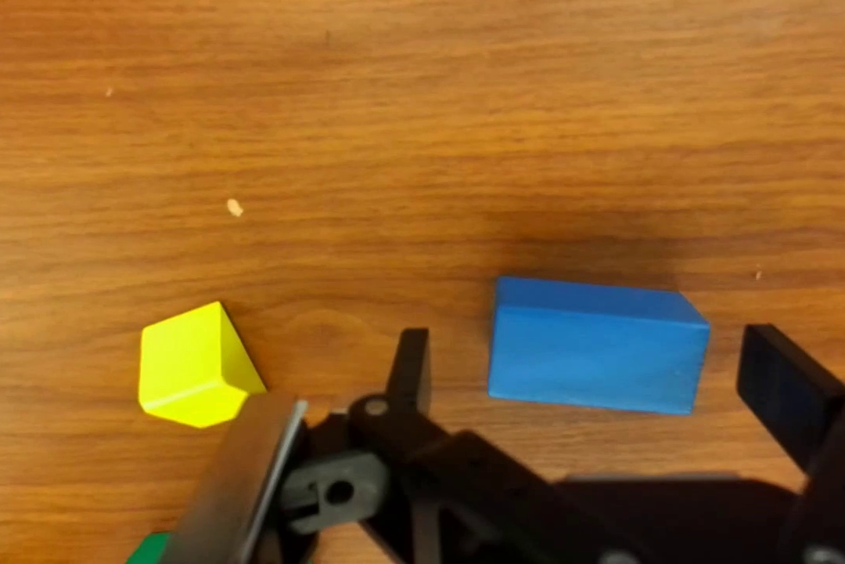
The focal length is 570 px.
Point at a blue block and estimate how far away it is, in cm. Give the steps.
Location: (597, 345)
Edges: (493, 336), (703, 356)
Apparent span = sqrt((703 - 493)**2 + (356 - 336)**2) = 211 px
Actual span ~ 6.0 cm
Depth = focal length * actual span / apparent span = 570 * 6.0 / 211 = 16.2 cm
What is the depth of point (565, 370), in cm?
16.6
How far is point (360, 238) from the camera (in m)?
0.186
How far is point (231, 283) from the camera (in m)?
0.191
